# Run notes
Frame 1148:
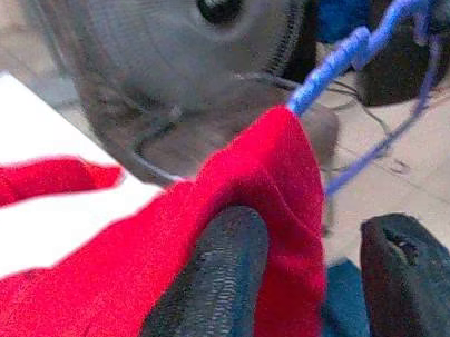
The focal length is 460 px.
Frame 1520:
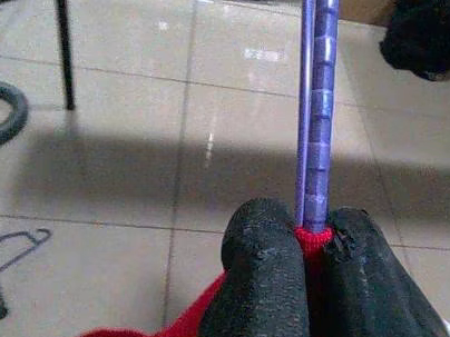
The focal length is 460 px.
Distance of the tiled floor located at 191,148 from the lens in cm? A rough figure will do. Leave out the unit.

120

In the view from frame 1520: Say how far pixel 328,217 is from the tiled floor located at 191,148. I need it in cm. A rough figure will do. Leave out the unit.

112

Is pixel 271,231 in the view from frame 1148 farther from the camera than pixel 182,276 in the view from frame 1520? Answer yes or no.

no

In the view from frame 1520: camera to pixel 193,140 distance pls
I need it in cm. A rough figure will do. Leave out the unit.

122

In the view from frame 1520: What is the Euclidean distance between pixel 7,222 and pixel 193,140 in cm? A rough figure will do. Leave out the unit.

48

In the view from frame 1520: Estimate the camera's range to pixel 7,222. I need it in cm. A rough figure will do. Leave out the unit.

98

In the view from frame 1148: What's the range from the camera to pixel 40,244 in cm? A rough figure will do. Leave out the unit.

35

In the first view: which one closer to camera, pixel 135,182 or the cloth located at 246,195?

cloth located at 246,195

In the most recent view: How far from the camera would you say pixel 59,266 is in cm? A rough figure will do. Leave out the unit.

92

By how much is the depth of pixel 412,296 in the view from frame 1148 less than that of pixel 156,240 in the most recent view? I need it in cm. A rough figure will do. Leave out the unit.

92

